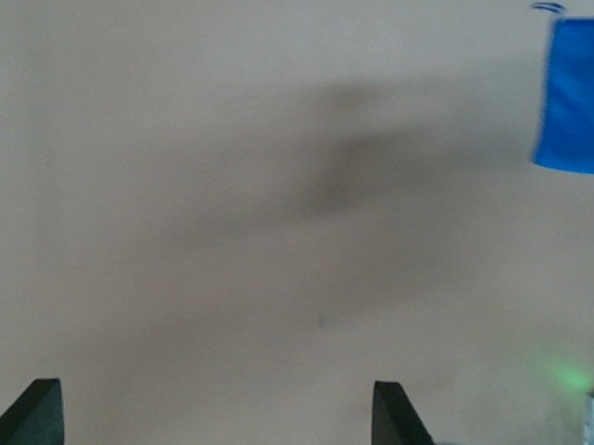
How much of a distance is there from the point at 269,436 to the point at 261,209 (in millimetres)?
322

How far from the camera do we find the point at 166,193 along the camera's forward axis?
0.60 meters

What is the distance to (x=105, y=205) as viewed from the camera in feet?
1.88

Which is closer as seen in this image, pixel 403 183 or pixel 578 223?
pixel 403 183

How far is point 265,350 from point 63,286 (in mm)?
277

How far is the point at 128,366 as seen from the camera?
24.45 inches

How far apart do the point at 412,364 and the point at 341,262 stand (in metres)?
0.22

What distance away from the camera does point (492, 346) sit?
910mm

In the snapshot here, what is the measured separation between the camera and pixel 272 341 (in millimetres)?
709

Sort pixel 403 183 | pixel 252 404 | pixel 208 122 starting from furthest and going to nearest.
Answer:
pixel 403 183 > pixel 252 404 > pixel 208 122

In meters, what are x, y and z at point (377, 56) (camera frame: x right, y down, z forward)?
(0.105, -0.220, 0.702)

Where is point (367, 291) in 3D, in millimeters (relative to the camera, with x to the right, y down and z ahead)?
(99, 98, 767)

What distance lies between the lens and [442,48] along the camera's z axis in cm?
74.8

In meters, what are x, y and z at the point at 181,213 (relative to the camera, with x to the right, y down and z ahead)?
(-0.138, -0.010, 0.617)

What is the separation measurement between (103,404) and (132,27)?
439 mm

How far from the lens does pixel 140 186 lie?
58.9cm

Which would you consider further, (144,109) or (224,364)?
(224,364)

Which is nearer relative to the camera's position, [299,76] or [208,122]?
[208,122]

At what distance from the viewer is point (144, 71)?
56.8 centimetres

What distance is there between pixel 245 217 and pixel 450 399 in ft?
1.60

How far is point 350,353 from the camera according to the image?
77.3cm

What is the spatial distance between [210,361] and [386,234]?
303 mm

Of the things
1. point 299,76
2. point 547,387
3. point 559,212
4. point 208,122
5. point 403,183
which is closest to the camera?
point 208,122
